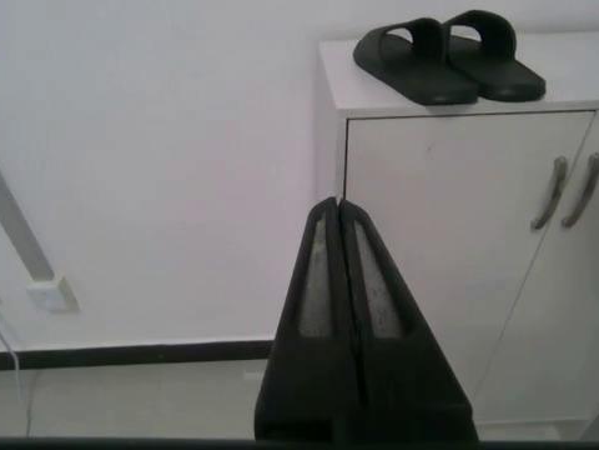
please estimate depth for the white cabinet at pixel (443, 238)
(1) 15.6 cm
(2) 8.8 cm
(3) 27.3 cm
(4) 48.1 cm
4
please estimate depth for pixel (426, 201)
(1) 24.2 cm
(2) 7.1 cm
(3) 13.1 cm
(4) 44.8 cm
4
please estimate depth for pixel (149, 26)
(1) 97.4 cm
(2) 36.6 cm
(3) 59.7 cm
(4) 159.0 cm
3
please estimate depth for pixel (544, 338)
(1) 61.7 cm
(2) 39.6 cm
1
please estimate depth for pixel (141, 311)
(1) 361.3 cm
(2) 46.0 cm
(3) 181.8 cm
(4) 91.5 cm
4
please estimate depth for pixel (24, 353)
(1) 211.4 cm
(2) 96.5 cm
2
